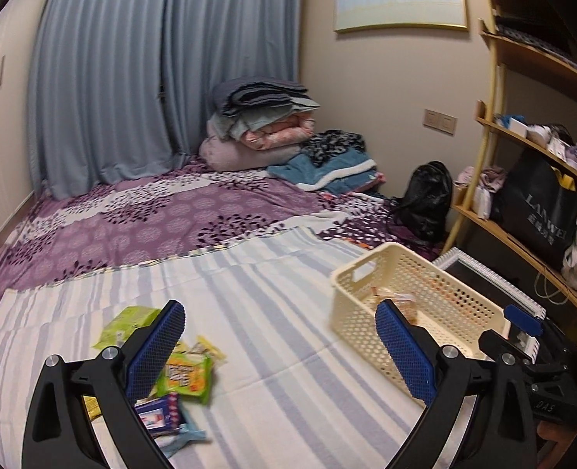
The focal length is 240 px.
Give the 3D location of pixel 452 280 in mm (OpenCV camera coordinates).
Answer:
(287, 79, 341)

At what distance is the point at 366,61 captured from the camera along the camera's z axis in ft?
3.460

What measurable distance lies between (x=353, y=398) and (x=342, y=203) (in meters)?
0.887

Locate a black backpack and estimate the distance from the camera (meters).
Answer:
(424, 203), 0.813 meters

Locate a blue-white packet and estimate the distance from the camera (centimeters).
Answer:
(161, 412), 18.1 centimeters

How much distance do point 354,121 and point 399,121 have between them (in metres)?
0.320

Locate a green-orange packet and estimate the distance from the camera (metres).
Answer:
(184, 377), 0.242 metres

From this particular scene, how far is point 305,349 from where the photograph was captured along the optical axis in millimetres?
340

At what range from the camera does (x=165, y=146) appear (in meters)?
1.180

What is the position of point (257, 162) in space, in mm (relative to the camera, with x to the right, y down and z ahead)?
(-176, -409, 1306)

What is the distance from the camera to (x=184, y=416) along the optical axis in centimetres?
20.1

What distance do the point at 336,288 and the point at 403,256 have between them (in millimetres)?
183

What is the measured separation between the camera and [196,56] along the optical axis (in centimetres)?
106.3

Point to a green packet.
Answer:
(131,323)

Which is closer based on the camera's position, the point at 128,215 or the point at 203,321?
the point at 203,321

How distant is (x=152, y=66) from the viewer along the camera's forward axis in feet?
2.960

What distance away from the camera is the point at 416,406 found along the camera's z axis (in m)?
0.239

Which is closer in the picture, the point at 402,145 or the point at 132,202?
the point at 132,202

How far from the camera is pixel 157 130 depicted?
1.113 meters

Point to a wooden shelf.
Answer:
(512, 241)

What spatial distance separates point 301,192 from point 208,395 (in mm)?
979

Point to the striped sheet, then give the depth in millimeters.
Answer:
(265, 292), 462 millimeters

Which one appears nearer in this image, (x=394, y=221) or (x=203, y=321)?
(x=203, y=321)
